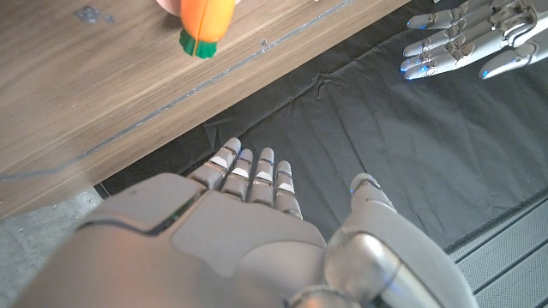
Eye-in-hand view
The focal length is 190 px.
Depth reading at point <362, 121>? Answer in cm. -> That's 63cm.
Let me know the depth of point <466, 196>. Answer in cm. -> Its depth is about 66cm.
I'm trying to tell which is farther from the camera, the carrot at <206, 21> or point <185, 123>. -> Point <185, 123> is more distant.
